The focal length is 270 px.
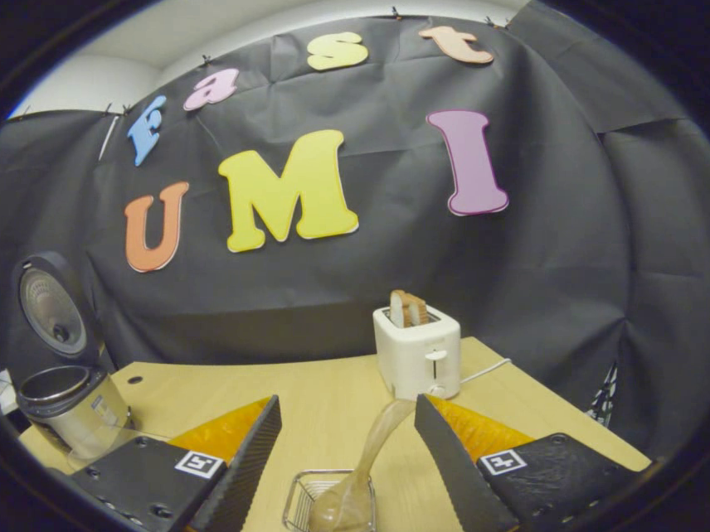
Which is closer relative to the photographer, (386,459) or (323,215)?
(386,459)

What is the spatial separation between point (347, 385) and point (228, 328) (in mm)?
385

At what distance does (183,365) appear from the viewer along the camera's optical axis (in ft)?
2.230

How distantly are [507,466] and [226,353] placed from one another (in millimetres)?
790

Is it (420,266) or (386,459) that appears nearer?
(386,459)

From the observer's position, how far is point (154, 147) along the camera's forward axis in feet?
2.463

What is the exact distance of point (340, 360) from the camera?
64.2 cm

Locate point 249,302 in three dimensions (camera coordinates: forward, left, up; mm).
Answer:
(660, 272, -101)

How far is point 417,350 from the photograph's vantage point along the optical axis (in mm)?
382

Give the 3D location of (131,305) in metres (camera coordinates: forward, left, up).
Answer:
(0.701, 0.772, -0.121)

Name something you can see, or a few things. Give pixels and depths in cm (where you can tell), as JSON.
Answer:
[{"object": "wire chopstick holder", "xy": [313, 516]}, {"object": "cooker", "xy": [75, 401]}, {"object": "wooden spoon", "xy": [372, 455]}, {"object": "table", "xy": [213, 393], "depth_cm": 49.5}, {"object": "white toaster", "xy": [417, 351], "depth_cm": 38.2}]

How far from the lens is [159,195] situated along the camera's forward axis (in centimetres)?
73.2

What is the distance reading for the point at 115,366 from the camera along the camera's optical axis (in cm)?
70.4

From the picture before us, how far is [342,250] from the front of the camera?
2.056 feet

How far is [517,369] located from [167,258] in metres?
0.986

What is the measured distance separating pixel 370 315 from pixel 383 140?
19.06 inches

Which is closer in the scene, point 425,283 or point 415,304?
point 415,304

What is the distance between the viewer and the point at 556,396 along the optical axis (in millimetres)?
317
